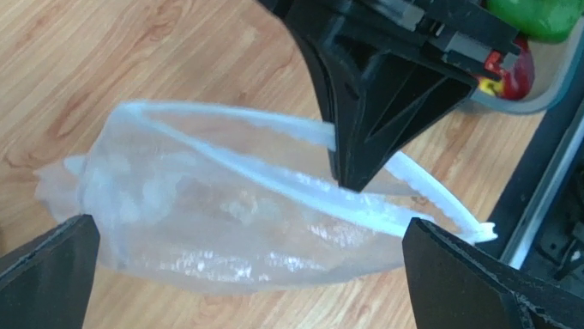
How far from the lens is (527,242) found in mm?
564

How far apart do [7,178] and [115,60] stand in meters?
0.141

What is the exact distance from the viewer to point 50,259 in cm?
11.2

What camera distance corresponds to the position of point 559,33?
0.526 meters

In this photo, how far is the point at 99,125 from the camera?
0.476m

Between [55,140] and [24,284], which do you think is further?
[55,140]

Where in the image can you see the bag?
(213, 224)

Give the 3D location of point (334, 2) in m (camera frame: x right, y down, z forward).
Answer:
(0.014, -0.054, 0.187)

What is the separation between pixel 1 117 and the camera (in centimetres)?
45.1

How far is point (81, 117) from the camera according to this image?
0.472m

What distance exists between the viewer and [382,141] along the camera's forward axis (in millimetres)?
264

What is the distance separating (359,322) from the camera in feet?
1.605

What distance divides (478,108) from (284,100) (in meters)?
0.185

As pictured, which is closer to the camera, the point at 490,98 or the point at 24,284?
the point at 24,284

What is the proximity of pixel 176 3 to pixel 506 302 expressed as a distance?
1.630 feet

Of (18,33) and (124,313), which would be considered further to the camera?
(18,33)

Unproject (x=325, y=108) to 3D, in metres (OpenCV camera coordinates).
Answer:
(0.014, -0.025, 0.254)

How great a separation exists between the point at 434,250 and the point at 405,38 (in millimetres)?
101
